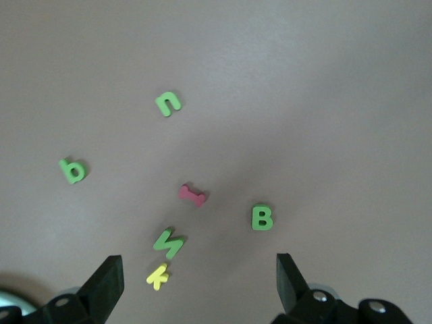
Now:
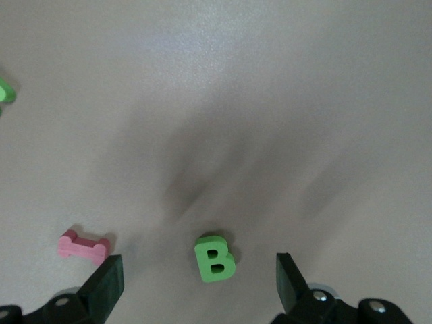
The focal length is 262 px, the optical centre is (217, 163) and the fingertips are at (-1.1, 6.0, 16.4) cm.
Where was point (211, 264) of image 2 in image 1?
[259, 219]
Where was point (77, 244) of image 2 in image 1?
[190, 192]
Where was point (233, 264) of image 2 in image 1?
[271, 222]
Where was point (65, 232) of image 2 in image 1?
[184, 184]
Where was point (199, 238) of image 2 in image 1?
[255, 204]
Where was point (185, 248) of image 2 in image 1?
[246, 208]
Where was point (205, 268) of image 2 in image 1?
[255, 222]
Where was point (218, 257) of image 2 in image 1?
[264, 216]
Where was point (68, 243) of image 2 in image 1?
[185, 191]
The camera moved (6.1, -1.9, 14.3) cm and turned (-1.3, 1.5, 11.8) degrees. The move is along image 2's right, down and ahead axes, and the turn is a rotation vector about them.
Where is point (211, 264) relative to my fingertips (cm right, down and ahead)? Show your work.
Match in image 1: (259, 219)
Lens distortion: small
Without the rotation = (259, 219) rotated by (1.3, -1.5, -11.8) degrees = (262, 204)
Parallax in y = 204 - 264 = -60 px
Pixels from centre = 204 - 163 = 41 px
Depth = (focal length × move down - pixels from centre × move ahead) / parallax = (262 × (-1.9) - 41 × 14.3) / (-60) = (-497.8 - 586.3) / (-60) = -1084.1 / (-60) = 18.1 cm
Right of the camera = (x - centre x) × depth / focal length = (211 - 217) × 18.1 / 262 = -0.4 cm
Down from the camera = (y - centre y) × depth / focal length = (264 - 163) × 18.1 / 262 = 7.0 cm
From the fingertips = (right, down, depth) - fingertips = (-0.4, 7.0, 18.1) - (-1.1, 6.0, 16.4) = (0.7, 1.0, 1.7) cm
Would the fingertips close on that exact spot? maybe
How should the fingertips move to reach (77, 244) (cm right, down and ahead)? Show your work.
Match in image 1: (190, 192)
Lens distortion: small
Without the rotation = (190, 192) rotated by (1.3, -1.5, -11.8) degrees = (189, 192)
Parallax in x = 189 - 77 = 112 px
Pixels from centre = 189 - 217 = -28 px
Depth = (focal length × move right - pixels from centre × move ahead) / parallax = (262 × 6.1 - (-28) × 14.3) / 112 = (1598.2 - (-400.4)) / 112 = 1998.6 / 112 = 17.8 cm
Right of the camera = (x - centre x) × depth / focal length = (77 - 217) × 17.8 / 262 = -9.5 cm
Down from the camera = (y - centre y) × depth / focal length = (244 - 163) × 17.8 / 262 = 5.5 cm
From the fingertips = (right, down, depth) - fingertips = (-9.5, 5.5, 17.8) - (-1.1, 6.0, 16.4) = (-8.4, -0.5, 1.4) cm
Would the fingertips close on that exact spot? no
